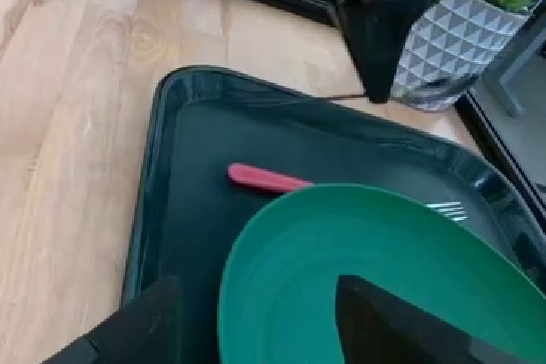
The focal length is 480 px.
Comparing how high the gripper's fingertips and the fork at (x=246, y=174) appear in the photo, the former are lower.
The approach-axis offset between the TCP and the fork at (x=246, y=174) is 25 centimeters.
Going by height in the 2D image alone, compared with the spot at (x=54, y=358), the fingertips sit higher.
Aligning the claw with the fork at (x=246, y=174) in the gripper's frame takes 1 centimeter to the right and 4 centimeters down.
